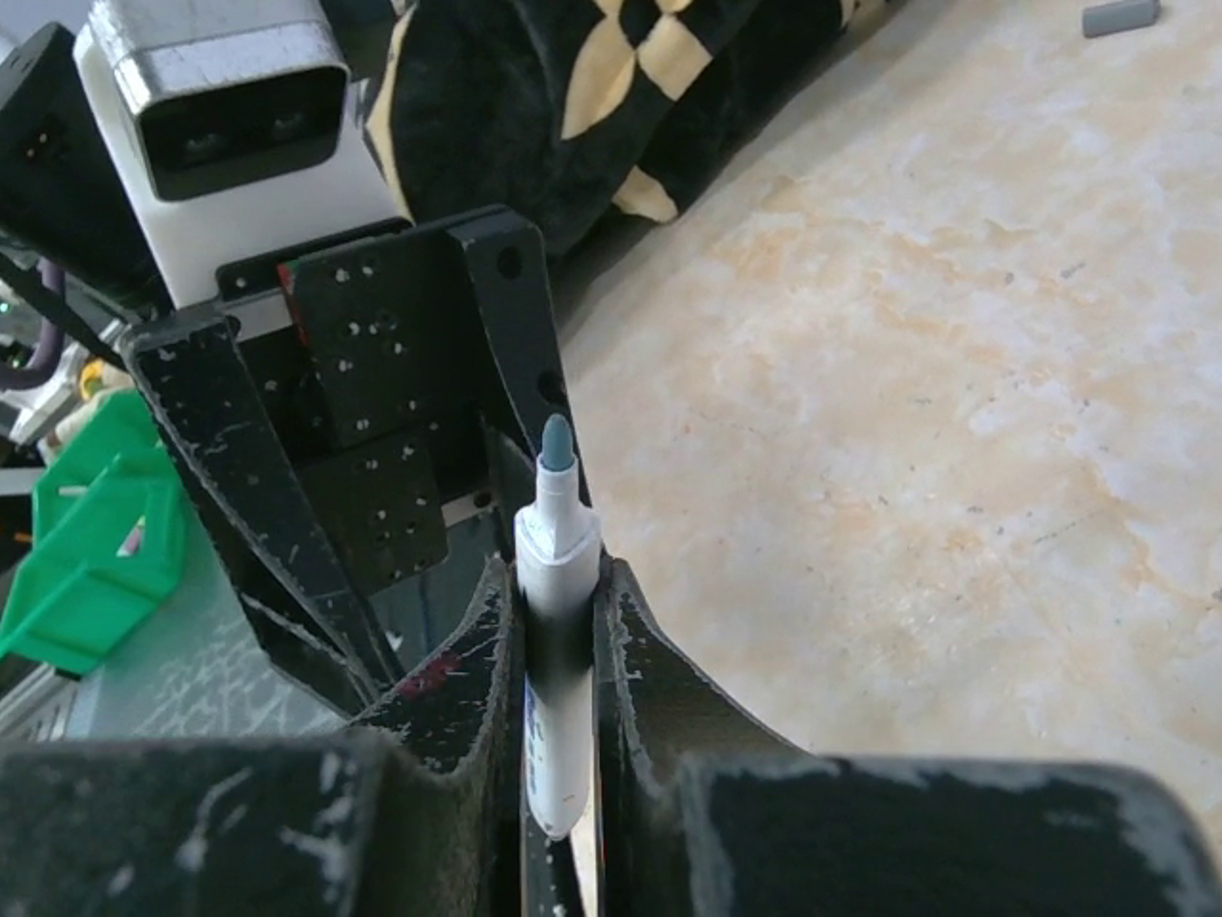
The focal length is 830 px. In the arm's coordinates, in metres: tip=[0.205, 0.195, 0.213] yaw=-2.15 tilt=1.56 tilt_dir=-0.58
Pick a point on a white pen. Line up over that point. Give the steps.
White pen: pixel (554, 526)
Spot straight below the gripper: (928, 838)
Gap right in the picture ≈ 0.014 m (measured in the arm's xy plane; from this camera angle, the point appears left of the landing spot)
Gap up in the picture ≈ -0.008 m (measured in the arm's xy plane; from this camera angle, the point appears above the landing spot)
Picture right, in the arm's axes = (cos(yaw), sin(yaw)) = (cos(-2.15), sin(-2.15)) = (-0.547, -0.837)
Picture up, in the arm's axes = (-sin(yaw), cos(yaw)) = (0.837, -0.547)
Move = gap right · picture right + gap up · picture up = 0.014 · (-0.547, -0.837) + (-0.008) · (0.837, -0.547) = (-0.014, -0.007) m
Goal = tip + move = (0.205, 0.195) + (-0.014, -0.007) = (0.191, 0.188) m
Distance to move = √((-0.014)² + (-0.007)²) = 0.016 m
Lined up before the move (within 0.02 m)? 0.016 < 0.02, so yes
